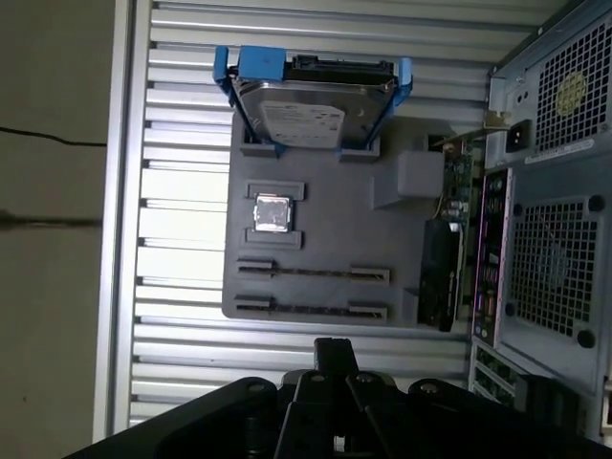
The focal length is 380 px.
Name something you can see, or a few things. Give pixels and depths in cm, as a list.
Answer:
- gray parts tray [325, 238]: 36.9 cm

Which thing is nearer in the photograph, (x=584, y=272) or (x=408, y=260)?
(x=584, y=272)

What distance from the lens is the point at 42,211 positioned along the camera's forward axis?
45.50 inches

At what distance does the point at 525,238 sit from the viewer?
0.966 ft

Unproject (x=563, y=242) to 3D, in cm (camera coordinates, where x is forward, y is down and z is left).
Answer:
(25.2, 0.6, -17.3)

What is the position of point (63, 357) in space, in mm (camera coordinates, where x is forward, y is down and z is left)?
(1165, 384, 758)

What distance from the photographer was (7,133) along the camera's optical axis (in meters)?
1.14

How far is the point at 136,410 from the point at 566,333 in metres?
0.39

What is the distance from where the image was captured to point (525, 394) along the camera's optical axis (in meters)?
0.25

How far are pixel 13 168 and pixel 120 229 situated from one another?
1.07 m

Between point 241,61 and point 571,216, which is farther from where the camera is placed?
point 571,216

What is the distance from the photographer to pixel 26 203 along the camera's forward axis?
1.16 m

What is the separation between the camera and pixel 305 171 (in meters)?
0.37

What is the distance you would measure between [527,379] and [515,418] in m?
0.19

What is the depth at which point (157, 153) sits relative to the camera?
376mm

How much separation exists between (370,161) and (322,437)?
0.31 metres

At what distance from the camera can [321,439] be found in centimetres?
7.8

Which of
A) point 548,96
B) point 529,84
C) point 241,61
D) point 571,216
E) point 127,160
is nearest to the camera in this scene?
point 241,61
